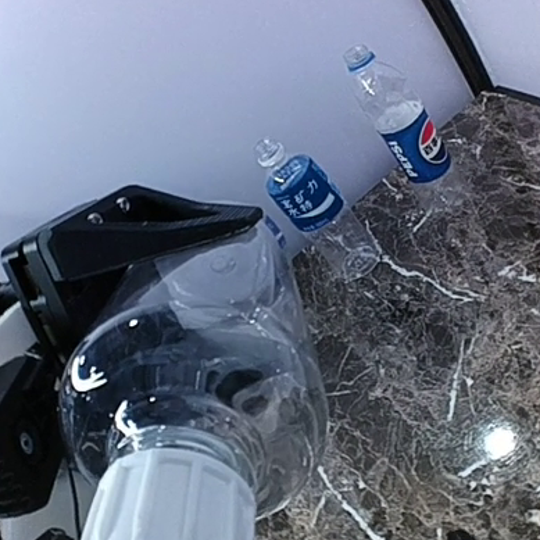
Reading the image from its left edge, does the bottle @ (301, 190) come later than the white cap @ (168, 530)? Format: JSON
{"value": "yes"}
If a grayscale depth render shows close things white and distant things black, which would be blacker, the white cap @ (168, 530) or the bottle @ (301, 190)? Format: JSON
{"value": "the bottle"}
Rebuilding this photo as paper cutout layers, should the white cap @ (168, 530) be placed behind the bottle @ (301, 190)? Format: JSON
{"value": "no"}
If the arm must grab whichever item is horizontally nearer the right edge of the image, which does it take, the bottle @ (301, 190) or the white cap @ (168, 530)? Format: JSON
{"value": "the bottle"}
